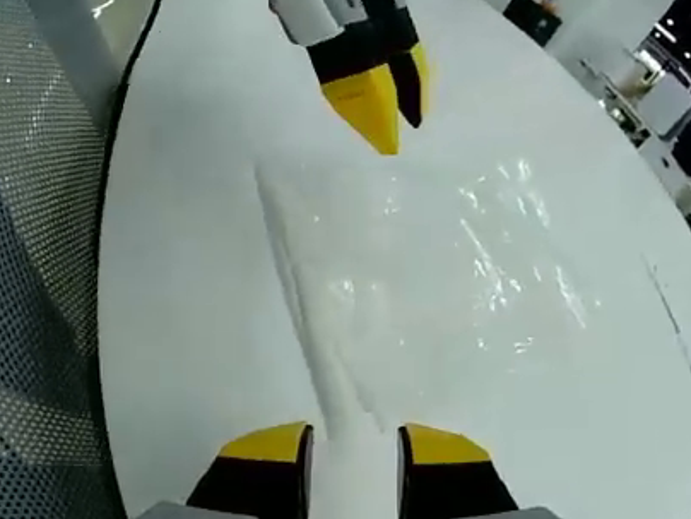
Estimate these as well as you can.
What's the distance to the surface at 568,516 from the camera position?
Roughly 15.4 centimetres.
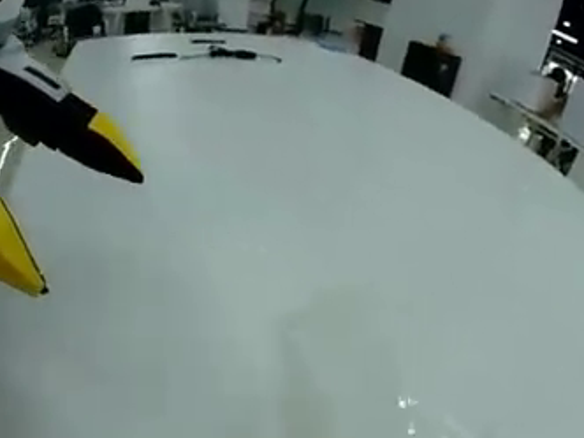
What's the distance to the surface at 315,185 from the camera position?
Roughly 41.0 centimetres.
